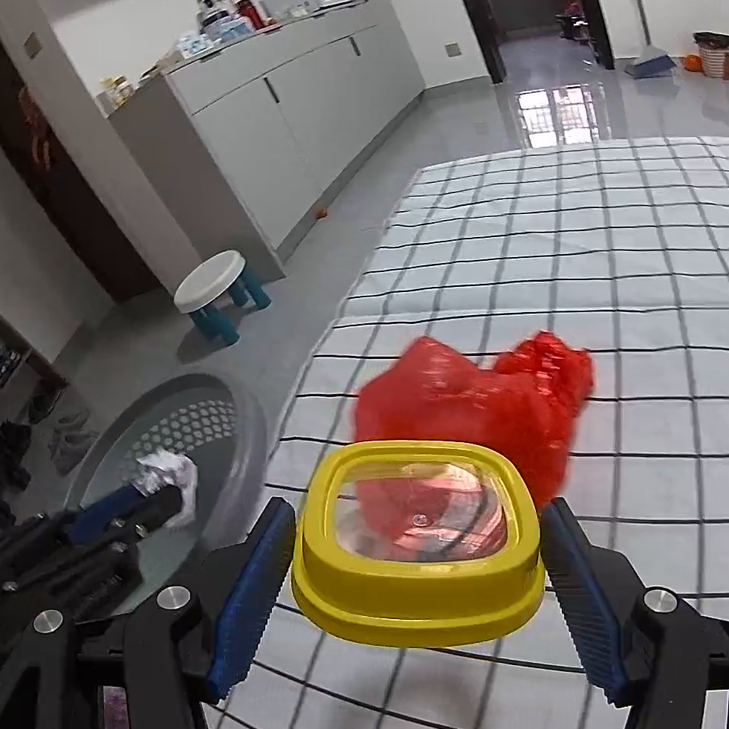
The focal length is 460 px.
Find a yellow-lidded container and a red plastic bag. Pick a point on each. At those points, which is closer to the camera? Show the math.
Yellow-lidded container: pixel (415, 547), depth ≈ 11.2 cm
Red plastic bag: pixel (523, 406), depth ≈ 19.6 cm
Depths: 11.2 < 19.6
Closer to the camera: yellow-lidded container
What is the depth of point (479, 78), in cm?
246.8
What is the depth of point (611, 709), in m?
0.155
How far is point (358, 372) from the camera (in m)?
0.346
